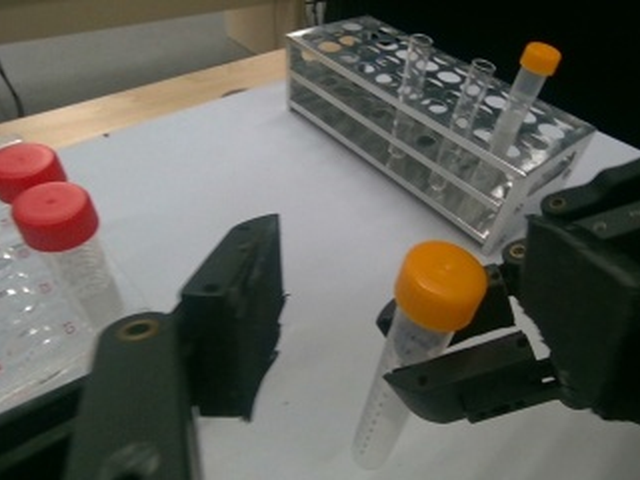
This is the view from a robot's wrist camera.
The spot at (125, 123) is at a depth of 434 millimetres.
The spot at (311, 353) is at a depth of 246 millimetres.
The spot at (275, 91) is at a depth of 456 millimetres.
The spot at (541, 263) is at a depth of 87 millimetres.
The spot at (347, 335) is at a depth of 254 millimetres.
